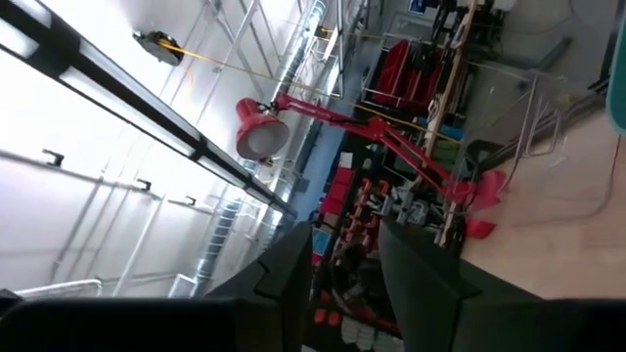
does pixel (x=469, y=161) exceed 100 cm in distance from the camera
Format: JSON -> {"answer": false}
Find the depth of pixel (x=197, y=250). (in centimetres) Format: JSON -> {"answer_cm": 437.5}
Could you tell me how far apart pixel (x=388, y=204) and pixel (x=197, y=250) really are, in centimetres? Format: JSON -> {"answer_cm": 305.9}
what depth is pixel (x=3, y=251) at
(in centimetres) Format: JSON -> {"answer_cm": 218.8}
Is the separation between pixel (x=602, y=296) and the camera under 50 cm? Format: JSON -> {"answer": true}
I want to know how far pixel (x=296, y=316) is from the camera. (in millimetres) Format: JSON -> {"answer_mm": 71}
